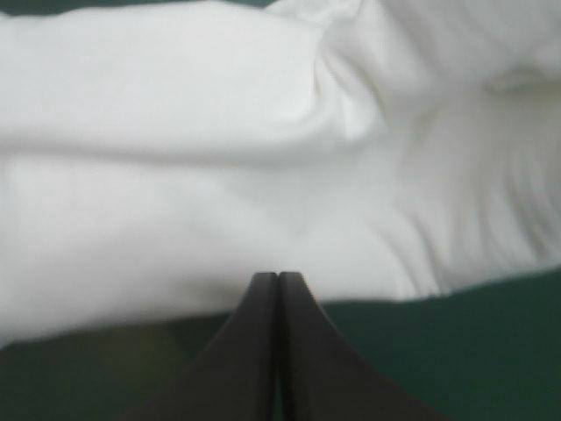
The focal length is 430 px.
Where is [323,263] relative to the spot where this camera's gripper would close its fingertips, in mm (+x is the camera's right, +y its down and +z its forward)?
(18, 0, 64)

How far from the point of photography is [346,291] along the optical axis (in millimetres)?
186

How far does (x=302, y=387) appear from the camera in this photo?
2.63 inches

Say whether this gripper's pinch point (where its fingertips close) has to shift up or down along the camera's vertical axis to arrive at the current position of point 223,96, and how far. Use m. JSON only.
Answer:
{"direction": "up", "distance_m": 0.069}

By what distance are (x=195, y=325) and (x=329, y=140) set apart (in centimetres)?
10.0

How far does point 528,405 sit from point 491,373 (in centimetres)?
2.4

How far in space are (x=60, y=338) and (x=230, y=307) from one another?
7.6 cm

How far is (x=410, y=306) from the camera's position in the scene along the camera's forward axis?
0.623 ft

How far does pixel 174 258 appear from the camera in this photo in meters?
0.182

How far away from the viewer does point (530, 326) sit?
0.191 meters

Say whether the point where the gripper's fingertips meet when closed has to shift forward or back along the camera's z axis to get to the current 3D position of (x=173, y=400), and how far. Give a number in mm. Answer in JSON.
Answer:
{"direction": "back", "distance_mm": 57}

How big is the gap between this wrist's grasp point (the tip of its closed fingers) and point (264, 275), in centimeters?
1.2

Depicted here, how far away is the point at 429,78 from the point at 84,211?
151 mm

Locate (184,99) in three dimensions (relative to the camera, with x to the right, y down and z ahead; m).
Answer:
(-0.038, -0.037, 0.178)

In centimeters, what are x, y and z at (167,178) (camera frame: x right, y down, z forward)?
(-4.5, -0.4, 18.1)

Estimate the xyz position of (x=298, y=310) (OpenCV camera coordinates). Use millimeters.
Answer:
(5, 26, 94)

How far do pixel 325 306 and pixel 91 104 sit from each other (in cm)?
12.9

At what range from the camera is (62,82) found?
0.178m

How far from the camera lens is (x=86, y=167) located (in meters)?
0.182

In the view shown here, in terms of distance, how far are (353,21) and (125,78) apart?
3.75 inches

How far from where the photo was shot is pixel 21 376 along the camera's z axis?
0.643ft

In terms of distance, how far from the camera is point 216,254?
183mm
